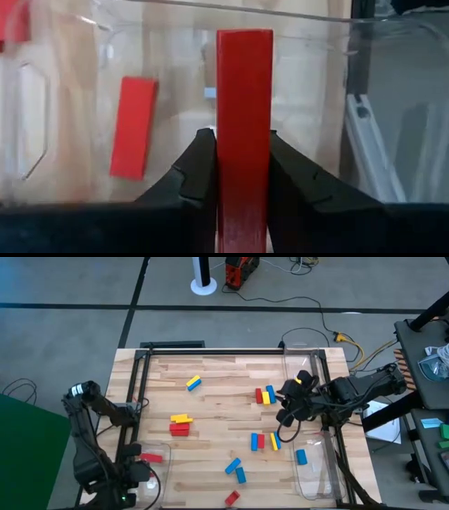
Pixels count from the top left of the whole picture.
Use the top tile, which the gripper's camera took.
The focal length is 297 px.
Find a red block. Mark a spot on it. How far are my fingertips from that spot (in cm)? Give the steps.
Where the fingertips would meet: at (239, 143), depth ≈ 11.0 cm
Red block: at (244, 134), depth ≈ 8.3 cm
Forward = object depth − fingertip depth = 8.3 − 11.0 = -2.7 cm
Right of the fingertips ≈ -0.1 cm
Down from the fingertips ≈ -0.7 cm
Total distance = √(forward² + right² + down²) = √((-2.7)² + (-0.1)² + (-0.7)²) = 2.8 cm
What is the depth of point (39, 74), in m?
0.272
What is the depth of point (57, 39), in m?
0.268
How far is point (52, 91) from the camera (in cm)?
27.4
